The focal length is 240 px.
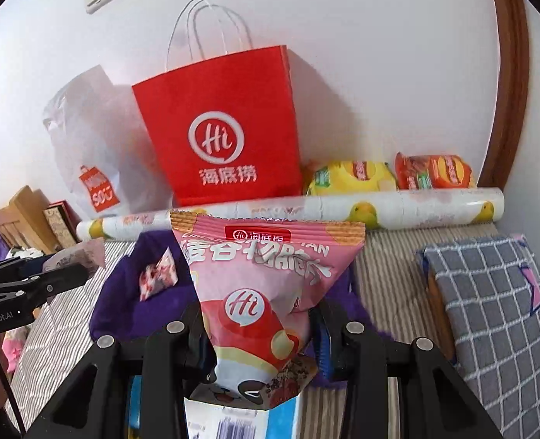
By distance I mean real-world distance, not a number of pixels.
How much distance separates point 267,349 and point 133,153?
406 millimetres

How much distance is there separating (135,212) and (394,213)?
1.451 ft

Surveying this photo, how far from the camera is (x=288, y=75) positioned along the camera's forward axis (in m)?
0.274

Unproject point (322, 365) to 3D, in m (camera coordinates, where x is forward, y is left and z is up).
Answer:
(0.072, -0.019, -0.052)

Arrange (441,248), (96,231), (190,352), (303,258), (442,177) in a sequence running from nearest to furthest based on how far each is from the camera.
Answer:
(190,352) → (303,258) → (441,248) → (442,177) → (96,231)

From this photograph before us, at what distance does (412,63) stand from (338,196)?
0.939ft

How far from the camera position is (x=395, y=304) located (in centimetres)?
25.1

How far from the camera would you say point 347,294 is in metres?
0.251

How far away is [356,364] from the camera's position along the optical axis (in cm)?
6.1

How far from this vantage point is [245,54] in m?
0.244

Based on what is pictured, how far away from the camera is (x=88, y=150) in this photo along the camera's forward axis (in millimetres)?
309

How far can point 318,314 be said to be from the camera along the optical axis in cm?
8.8

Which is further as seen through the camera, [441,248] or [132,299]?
[132,299]

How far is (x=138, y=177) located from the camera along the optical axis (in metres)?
0.377

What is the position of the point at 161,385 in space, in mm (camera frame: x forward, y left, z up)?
(50, 30, -46)

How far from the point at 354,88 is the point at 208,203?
0.328 metres

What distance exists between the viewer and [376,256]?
314mm

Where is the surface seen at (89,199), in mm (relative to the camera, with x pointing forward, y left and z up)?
(392, 374, 42)

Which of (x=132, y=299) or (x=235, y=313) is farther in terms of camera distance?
(x=132, y=299)

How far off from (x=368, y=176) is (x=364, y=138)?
86mm

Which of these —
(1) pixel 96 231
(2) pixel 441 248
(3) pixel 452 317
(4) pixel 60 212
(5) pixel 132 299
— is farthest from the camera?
(4) pixel 60 212

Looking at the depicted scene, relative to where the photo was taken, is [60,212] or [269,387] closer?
[269,387]

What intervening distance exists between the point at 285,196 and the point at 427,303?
265mm
